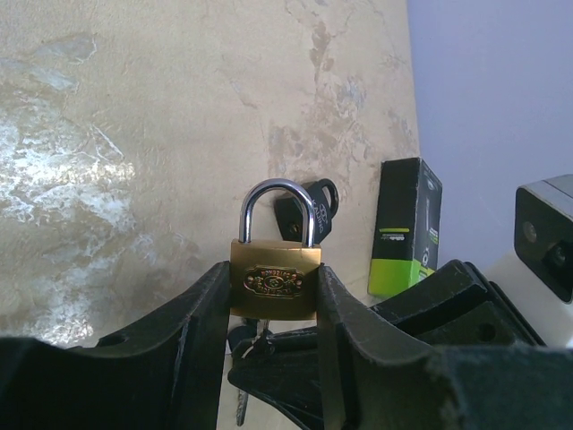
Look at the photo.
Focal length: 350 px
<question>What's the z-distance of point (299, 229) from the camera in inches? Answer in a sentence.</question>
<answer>The distance between the camera and point (299, 229) comes out to 11.9 inches.</answer>
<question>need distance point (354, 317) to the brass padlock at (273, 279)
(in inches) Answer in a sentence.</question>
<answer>The distance separating point (354, 317) and the brass padlock at (273, 279) is roughly 2.2 inches.</answer>
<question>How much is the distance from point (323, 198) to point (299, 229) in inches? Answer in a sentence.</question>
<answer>Point (323, 198) and point (299, 229) are 1.7 inches apart.</answer>
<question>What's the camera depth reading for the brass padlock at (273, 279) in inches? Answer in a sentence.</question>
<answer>From where the picture was taken, the brass padlock at (273, 279) is about 5.6 inches away.</answer>
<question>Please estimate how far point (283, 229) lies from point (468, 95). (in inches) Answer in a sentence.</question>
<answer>The distance separating point (283, 229) and point (468, 95) is roughly 18.9 inches.</answer>
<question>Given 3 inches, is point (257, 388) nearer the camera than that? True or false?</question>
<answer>false</answer>
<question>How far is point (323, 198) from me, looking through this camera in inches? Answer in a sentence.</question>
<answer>In camera coordinates, point (323, 198) has a depth of 12.8 inches.</answer>
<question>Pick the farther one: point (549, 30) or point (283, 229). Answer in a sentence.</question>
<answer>In this photo, of point (549, 30) and point (283, 229), the more distant one is point (549, 30).</answer>
